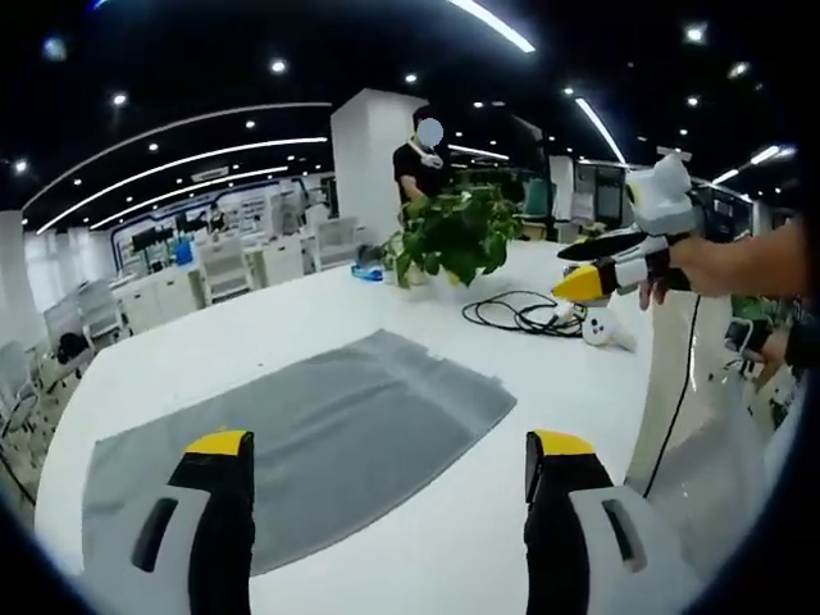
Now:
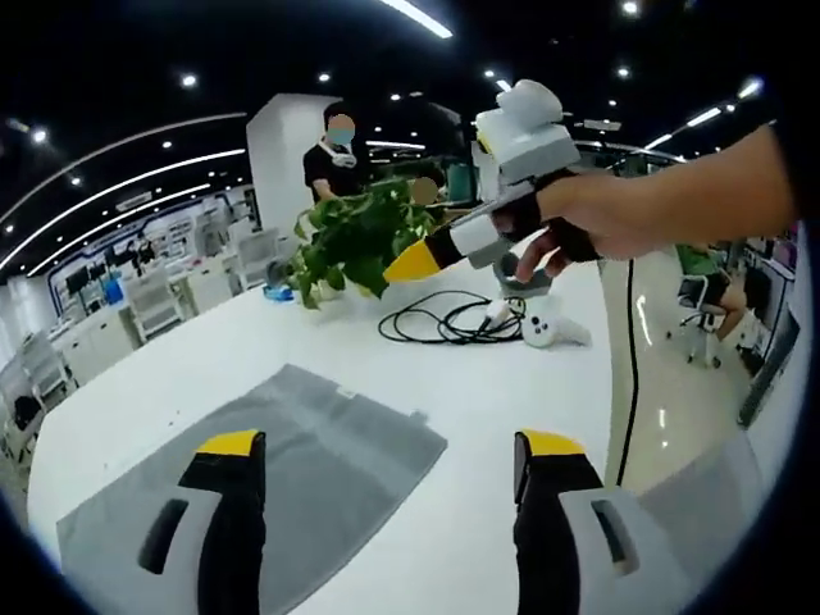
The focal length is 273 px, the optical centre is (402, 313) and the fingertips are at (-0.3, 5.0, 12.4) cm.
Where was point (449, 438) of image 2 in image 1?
[518, 398]
